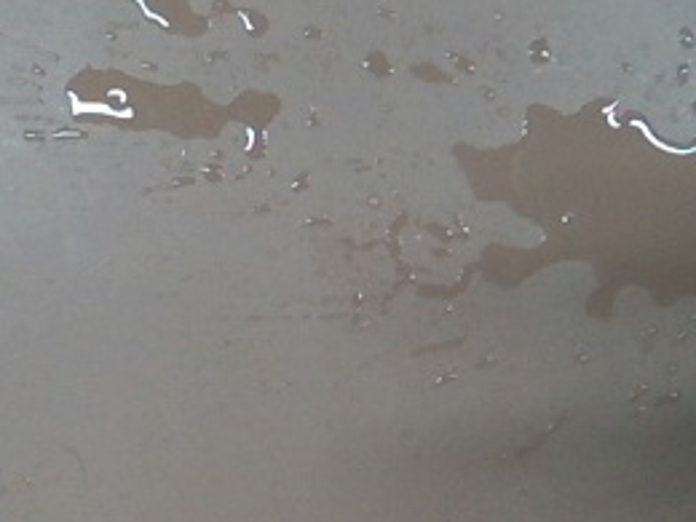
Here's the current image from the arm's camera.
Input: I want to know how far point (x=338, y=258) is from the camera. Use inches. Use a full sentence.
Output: The distance between the lens and point (x=338, y=258) is 23.9 in.
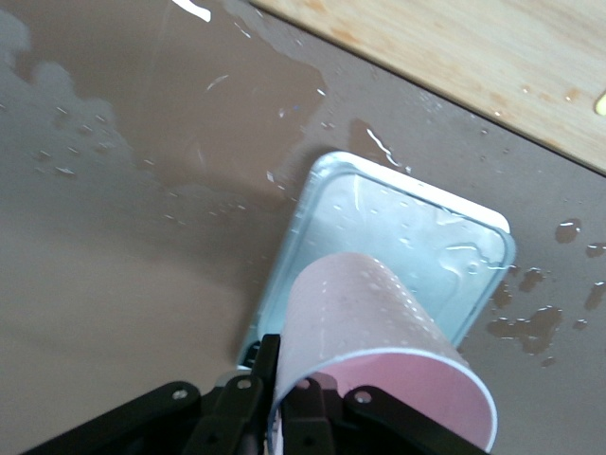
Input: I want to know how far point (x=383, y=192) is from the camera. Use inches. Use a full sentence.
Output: The distance between the lens and point (x=383, y=192) is 9.0 in.
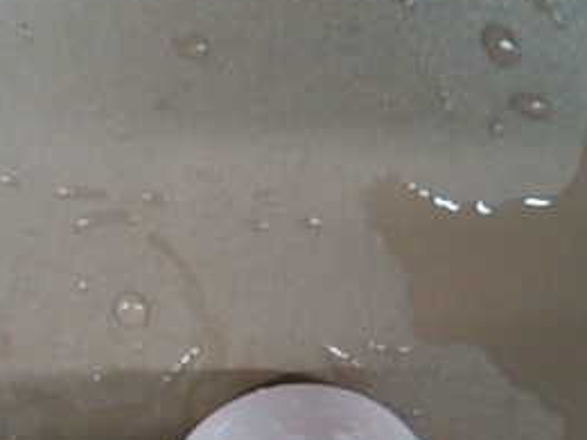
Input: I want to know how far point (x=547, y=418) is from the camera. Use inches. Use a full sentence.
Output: The distance between the lens and point (x=547, y=418) is 7.7 in.
